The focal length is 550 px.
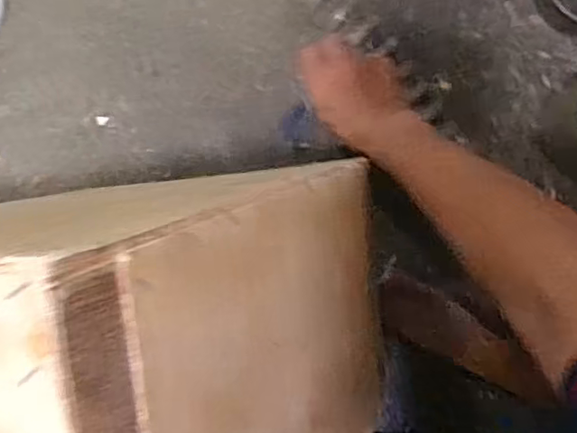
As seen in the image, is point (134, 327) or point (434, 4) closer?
point (134, 327)

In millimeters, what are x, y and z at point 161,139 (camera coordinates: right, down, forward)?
(-149, -89, 630)

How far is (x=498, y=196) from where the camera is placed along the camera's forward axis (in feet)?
1.262

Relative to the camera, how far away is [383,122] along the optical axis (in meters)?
0.519

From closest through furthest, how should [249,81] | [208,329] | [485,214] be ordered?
[208,329], [485,214], [249,81]

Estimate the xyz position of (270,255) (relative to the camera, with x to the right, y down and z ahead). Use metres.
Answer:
(-0.010, 0.019, 0.269)

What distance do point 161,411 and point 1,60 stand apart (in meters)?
0.588

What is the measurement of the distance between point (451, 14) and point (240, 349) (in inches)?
21.45

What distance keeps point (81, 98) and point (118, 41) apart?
80 millimetres

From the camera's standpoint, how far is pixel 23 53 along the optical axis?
0.619 m

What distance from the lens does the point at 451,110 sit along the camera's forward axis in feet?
2.140

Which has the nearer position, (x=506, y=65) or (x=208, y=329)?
(x=208, y=329)

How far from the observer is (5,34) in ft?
2.037

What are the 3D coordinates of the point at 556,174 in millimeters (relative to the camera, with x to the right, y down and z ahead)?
(274, -43, 650)

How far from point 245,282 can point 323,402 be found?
0.415 feet

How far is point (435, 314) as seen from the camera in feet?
1.978

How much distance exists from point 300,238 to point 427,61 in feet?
1.388

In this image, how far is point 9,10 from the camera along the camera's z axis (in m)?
0.624

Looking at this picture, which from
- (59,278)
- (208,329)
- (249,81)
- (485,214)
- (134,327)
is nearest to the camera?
(59,278)

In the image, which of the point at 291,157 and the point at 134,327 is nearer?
the point at 134,327

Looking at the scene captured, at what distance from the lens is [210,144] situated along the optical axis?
635 mm

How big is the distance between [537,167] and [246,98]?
321 millimetres

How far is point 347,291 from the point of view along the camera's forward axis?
39.1 centimetres
